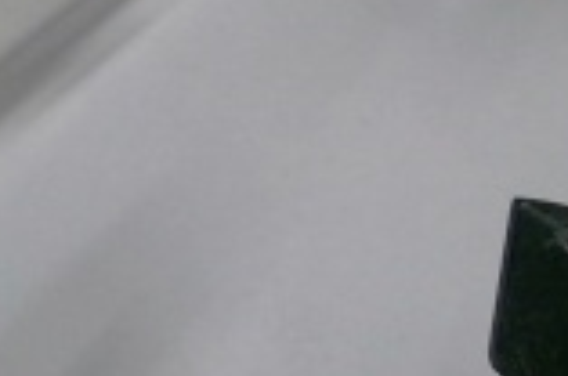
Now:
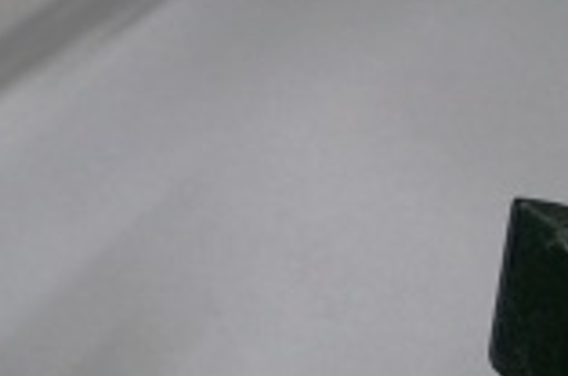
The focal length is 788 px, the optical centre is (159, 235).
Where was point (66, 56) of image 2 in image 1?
[26, 110]
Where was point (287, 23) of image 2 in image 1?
[252, 56]
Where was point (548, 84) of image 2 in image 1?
[520, 100]
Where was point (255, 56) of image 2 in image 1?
[221, 94]
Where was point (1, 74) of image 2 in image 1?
out of view
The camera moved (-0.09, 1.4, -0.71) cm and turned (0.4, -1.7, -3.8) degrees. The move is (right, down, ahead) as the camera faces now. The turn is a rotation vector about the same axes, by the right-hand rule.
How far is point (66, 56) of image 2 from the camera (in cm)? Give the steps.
In image 1: (26, 110)
Lens distortion: small
Corrected for the turn = (26, 110) rotated by (-0.4, 1.7, 3.8) degrees = (58, 108)
Parallax in y = 108 − 56 = 52 px
Pixels from centre = 108 − 235 = -127 px
Depth = (focal length × move down − pixels from centre × move ahead) ÷ parallax = (788 × 1.4 − (-127) × (-0.71)) ÷ 52 = (1103.2 − 90.17) ÷ 52 = 1013.03 ÷ 52 = 19.5 cm
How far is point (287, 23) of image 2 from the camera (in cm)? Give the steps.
In image 1: (252, 56)
Lens distortion: small
Corrected for the turn = (252, 56) rotated by (-0.4, 1.7, 3.8) degrees = (287, 68)
Parallax in y = 68 − 23 = 45 px
Pixels from centre = 68 − 235 = -167 px
Depth = (focal length × move down − pixels from centre × move ahead) ÷ parallax = (788 × 1.4 − (-167) × (-0.71)) ÷ 45 = (1103.2 − 118.57) ÷ 45 = 984.63 ÷ 45 = 21.9 cm
